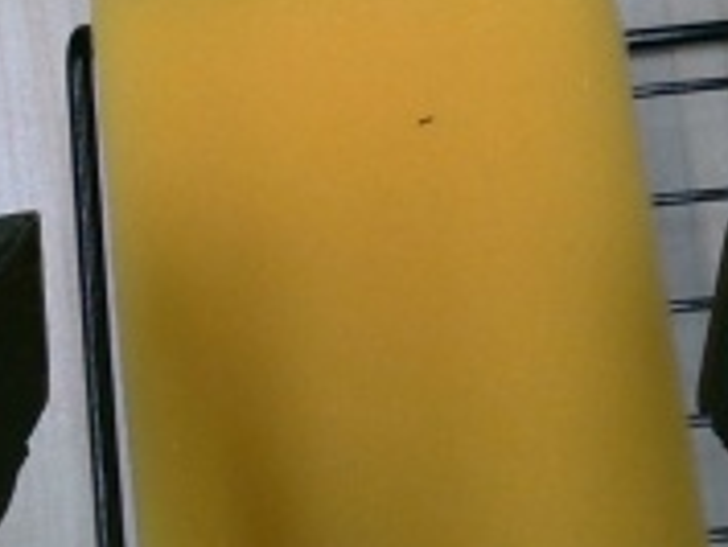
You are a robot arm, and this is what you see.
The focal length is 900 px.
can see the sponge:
yes
